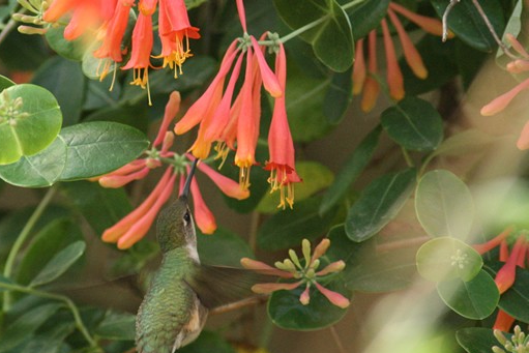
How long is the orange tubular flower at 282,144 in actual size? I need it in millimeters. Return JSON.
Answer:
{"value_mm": 52}
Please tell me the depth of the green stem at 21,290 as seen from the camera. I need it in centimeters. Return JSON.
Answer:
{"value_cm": 61.6}
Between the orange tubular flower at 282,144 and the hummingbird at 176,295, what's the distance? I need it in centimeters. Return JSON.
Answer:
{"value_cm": 7.9}
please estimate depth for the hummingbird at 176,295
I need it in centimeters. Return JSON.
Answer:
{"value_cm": 56.5}
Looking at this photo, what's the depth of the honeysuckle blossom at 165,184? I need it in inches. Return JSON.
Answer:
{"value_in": 23.2}
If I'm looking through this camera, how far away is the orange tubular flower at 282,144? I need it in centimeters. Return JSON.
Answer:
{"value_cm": 51.6}
